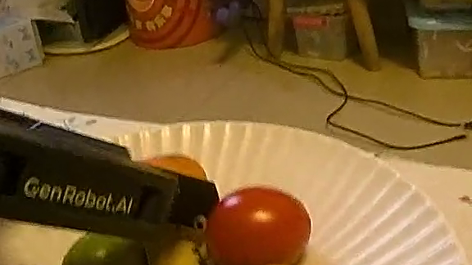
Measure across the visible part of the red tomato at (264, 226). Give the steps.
Physical size ≈ 3.8 cm
Endpoints: (206, 239), (309, 217)
Apparent size = √((309 - 206)² + (239 - 217)²) = 105 px
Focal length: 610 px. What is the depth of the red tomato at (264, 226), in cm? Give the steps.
Distance = focal length × physical size / apparent size = 610 × 3.8 / 105 = 22.1 cm
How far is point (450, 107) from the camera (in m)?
1.056
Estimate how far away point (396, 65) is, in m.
1.205
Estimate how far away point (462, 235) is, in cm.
26.2
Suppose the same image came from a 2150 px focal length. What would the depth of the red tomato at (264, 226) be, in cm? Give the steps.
Distance = focal length × physical size / apparent size = 2150 × 3.8 / 105 = 77.8 cm
